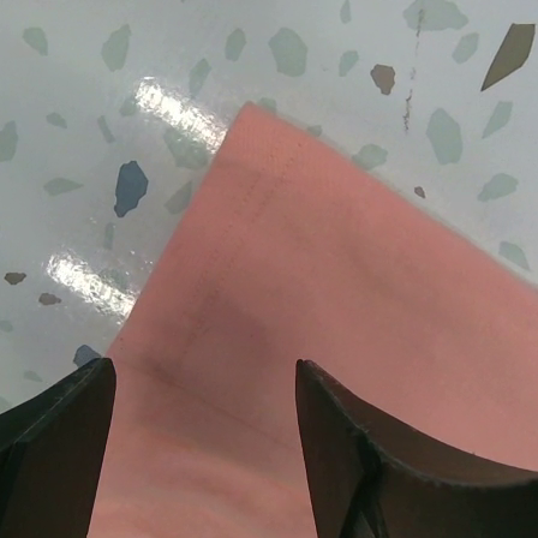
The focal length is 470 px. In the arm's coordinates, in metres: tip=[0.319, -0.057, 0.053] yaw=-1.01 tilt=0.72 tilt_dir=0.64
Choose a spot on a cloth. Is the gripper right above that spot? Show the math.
Cloth: at (297, 258)
Spot straight below the gripper: (213, 341)
Gap right in the image ≈ 0.032 m
Gap up in the image ≈ 0.033 m
Image right, in the arm's axes = (cos(yaw), sin(yaw)) = (cos(-1.01), sin(-1.01)) = (0.532, -0.847)
Image up, in the arm's axes = (-sin(yaw), cos(yaw)) = (0.847, 0.532)
Move = gap right · image right + gap up · image up = 0.032 · (0.532, -0.847) + 0.033 · (0.847, 0.532) = (0.045, -0.010) m
New position = tip + move = (0.319, -0.057) + (0.045, -0.010) = (0.364, -0.067) m
Length of the move = √(0.045² + (-0.010)²) = 0.046 m
Lined up (within 0.02 m)? 0.046 ≥ 0.02, so no
